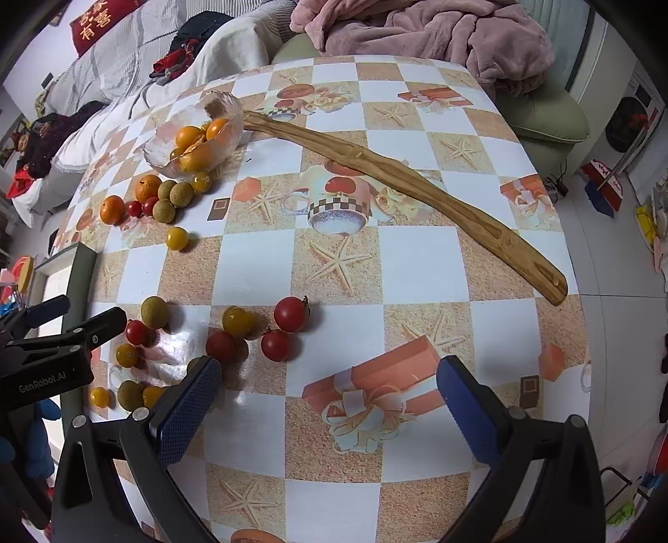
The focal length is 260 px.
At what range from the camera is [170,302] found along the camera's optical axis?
7.67 inches

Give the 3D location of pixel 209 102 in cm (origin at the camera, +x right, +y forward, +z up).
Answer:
(-15.0, 24.1, 23.3)

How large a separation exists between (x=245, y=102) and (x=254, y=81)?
0.06 m

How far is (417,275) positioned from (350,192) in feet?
0.30

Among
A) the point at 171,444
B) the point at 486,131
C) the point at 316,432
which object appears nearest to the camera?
the point at 171,444

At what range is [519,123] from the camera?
440 mm

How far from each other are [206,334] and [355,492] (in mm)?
161

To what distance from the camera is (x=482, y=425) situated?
0.06 m

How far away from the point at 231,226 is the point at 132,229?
147mm

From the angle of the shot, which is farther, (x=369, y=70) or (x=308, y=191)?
(x=369, y=70)

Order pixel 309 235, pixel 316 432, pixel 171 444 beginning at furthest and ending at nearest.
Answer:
1. pixel 309 235
2. pixel 316 432
3. pixel 171 444

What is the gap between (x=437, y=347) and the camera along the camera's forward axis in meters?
0.16

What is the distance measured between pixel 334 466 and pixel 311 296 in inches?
4.77

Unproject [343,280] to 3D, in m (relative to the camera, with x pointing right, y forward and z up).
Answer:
(0.011, 0.184, 0.003)

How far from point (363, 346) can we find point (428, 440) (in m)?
0.08

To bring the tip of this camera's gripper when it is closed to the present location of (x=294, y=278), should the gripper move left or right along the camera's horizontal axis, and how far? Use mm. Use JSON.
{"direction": "left", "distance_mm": 25}

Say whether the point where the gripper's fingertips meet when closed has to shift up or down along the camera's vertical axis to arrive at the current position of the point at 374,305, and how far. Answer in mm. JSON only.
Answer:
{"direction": "up", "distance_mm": 23}

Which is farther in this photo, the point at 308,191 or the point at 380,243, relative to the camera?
the point at 308,191

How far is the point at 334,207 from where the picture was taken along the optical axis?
8.09 inches

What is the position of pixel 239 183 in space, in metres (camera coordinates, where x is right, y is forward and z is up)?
(-0.087, 0.229, 0.101)

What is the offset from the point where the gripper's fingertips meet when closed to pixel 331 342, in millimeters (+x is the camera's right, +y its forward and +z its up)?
(1, 41, -2)

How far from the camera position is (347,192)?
0.687ft

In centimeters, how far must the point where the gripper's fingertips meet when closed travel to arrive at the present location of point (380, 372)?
5.0

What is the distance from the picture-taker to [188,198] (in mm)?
220

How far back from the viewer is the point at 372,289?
0.588ft

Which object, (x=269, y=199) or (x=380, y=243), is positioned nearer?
(x=380, y=243)

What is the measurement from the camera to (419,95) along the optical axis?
0.826ft
